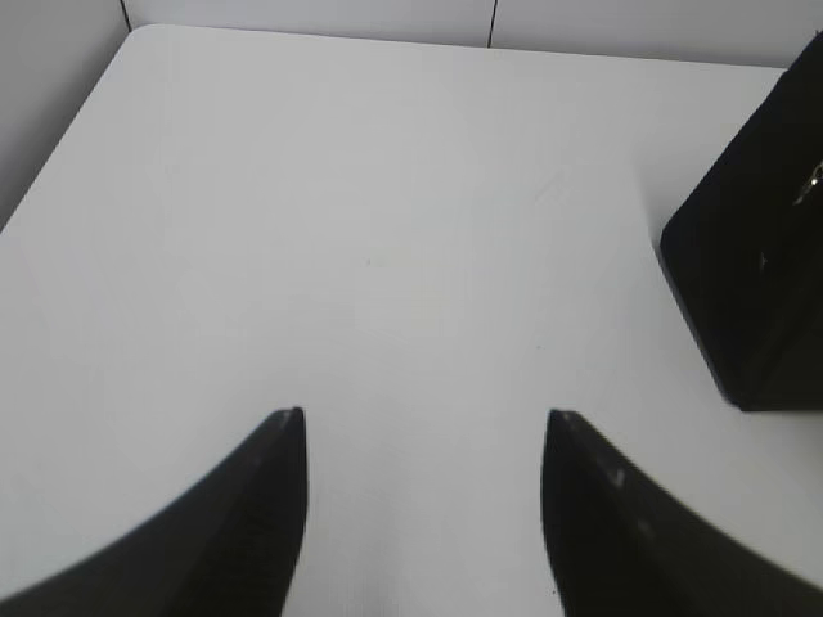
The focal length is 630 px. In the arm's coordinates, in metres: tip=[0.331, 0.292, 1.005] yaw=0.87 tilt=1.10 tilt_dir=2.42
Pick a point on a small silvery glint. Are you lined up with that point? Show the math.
Small silvery glint: at (810, 184)
Where the gripper would land, going straight down: below the image
Error right in the image: about 0.202 m
Error up in the image: about 0.198 m
Image right, in the arm's axes = (cos(yaw), sin(yaw)) = (cos(0.87), sin(0.87)) = (0.645, 0.764)
Image up, in the arm's axes = (-sin(yaw), cos(yaw)) = (-0.764, 0.645)
Move = error right * image right + error up * image up = 0.202 * (0.645, 0.764) + 0.198 * (-0.764, 0.645) = (-0.021, 0.282) m
Target = tip + move = (0.331, 0.292) + (-0.021, 0.282) = (0.310, 0.574) m
Distance to move = sqrt((-0.021)^2 + 0.282^2) = 0.283 m
Lined up (within 0.02 m)? 0.283 >= 0.02, so no
